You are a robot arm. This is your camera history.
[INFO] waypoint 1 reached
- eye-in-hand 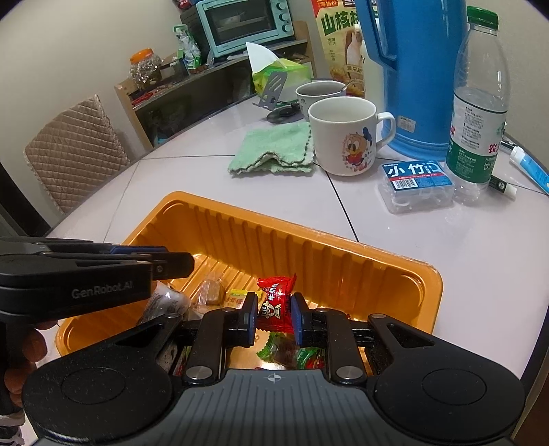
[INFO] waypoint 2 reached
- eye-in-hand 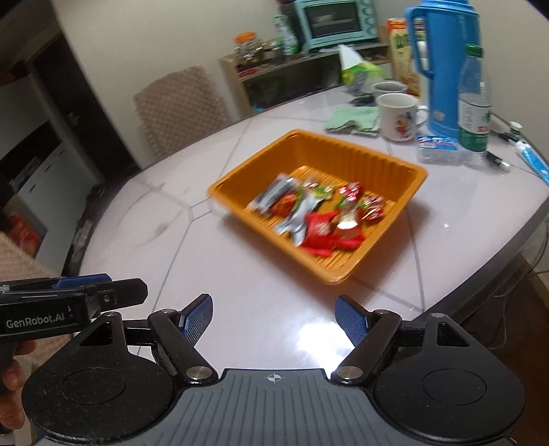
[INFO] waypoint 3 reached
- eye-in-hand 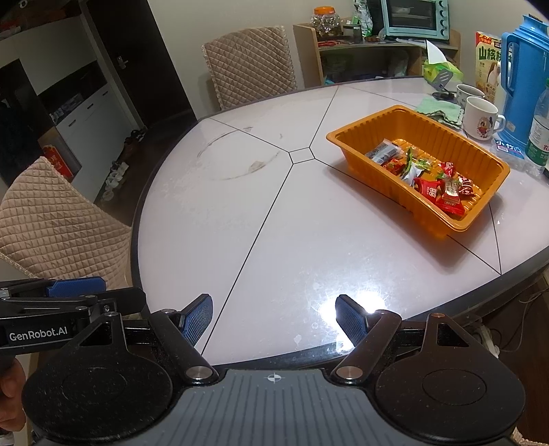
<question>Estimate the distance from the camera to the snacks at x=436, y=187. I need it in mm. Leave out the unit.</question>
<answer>338</answer>
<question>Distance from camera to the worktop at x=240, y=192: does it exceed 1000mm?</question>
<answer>no</answer>
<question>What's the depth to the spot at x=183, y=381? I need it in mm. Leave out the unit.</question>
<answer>53</answer>
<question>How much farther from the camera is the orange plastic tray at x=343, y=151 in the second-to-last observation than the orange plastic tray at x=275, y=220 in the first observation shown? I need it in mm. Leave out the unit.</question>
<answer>187</answer>
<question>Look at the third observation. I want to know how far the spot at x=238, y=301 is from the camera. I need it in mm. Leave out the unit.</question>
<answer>339</answer>
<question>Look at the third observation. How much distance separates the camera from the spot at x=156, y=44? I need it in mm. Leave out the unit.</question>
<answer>2075</answer>
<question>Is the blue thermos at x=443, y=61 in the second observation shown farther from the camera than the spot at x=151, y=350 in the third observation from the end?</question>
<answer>yes</answer>
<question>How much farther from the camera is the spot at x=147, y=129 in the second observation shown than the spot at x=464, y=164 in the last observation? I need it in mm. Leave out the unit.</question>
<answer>794</answer>
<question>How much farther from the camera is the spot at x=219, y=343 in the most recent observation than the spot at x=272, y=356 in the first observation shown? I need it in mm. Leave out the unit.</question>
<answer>124</answer>
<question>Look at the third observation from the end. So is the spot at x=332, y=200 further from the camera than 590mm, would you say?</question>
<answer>no</answer>
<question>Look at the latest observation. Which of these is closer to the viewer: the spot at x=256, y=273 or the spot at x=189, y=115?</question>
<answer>spot at x=256, y=273</answer>
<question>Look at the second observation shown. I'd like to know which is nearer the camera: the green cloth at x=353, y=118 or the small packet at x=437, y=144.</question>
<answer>small packet</answer>
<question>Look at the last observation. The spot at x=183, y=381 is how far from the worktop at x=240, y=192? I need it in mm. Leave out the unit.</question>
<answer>439</answer>
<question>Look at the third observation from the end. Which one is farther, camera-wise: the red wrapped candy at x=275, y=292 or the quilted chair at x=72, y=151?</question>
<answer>quilted chair</answer>
